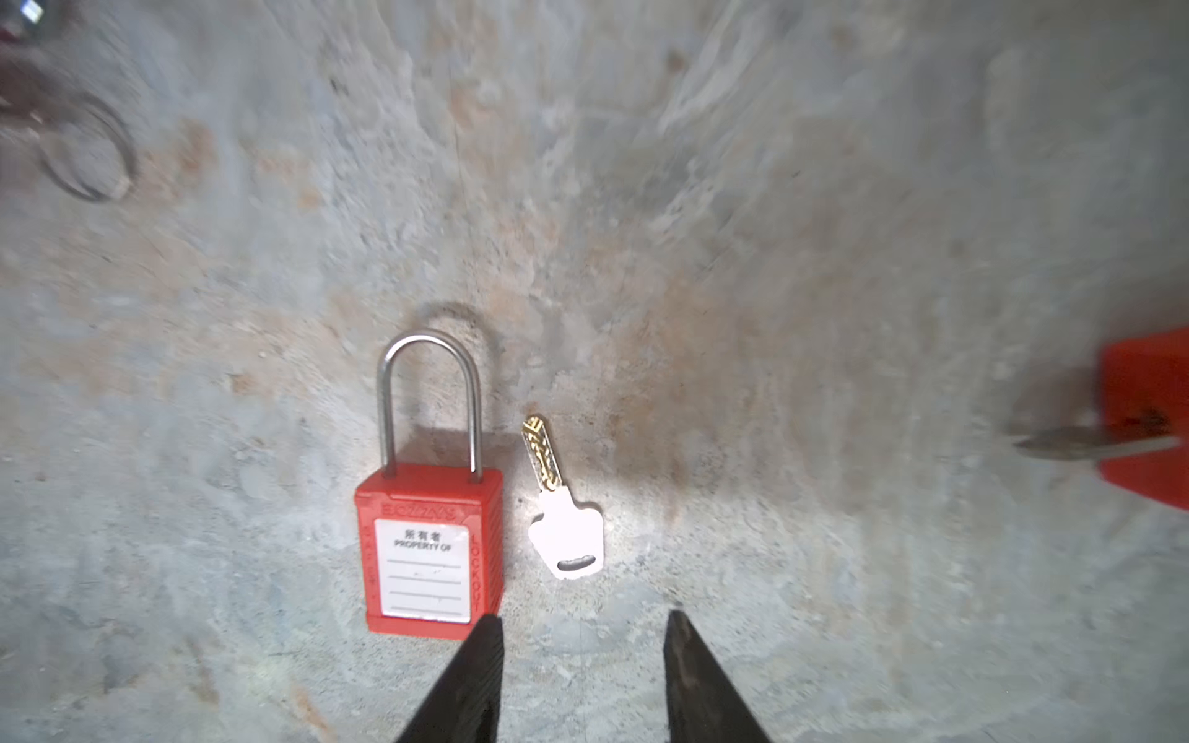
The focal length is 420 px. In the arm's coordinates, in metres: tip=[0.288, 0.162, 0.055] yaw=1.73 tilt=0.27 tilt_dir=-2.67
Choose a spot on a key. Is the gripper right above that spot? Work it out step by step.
Key: pixel (567, 530)
Going straight down, the gripper lands at: (580, 534)
Gap right in the picture ≈ -0.004 m
Gap up in the picture ≈ 0.001 m
Picture right, in the arm's axes = (cos(yaw), sin(yaw)) = (cos(1.73), sin(1.73)) = (-0.159, 0.987)
Picture up, in the arm's axes = (-sin(yaw), cos(yaw)) = (-0.987, -0.159)
Move = gap right × picture right + gap up × picture up = -0.004 × (-0.159, 0.987) + 0.001 × (-0.987, -0.159) = (0.000, -0.004) m
New position = tip + move = (0.288, 0.162) + (0.000, -0.004) = (0.288, 0.158) m
Distance to move = √(0.000² + (-0.004)²) = 0.004 m
Lined up (within 0.02 m)? 0.004 < 0.02, so yes
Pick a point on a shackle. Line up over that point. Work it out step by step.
Shackle: pixel (415, 336)
Going straight down, the gripper lands at: (580, 534)
Gap right in the picture ≈ -0.044 m
Gap up in the picture ≈ 0.061 m
Picture right, in the arm's axes = (cos(yaw), sin(yaw)) = (cos(1.73), sin(1.73)) = (-0.159, 0.987)
Picture up, in the arm's axes = (-sin(yaw), cos(yaw)) = (-0.987, -0.159)
Move = gap right × picture right + gap up × picture up = -0.044 × (-0.159, 0.987) + 0.061 × (-0.987, -0.159) = (-0.053, -0.053) m
New position = tip + move = (0.288, 0.162) + (-0.053, -0.053) = (0.235, 0.109) m
Distance to move = √((-0.053)² + (-0.053)²) = 0.075 m
Lined up already (within 0.02 m)? 0.075 ≥ 0.02, so no
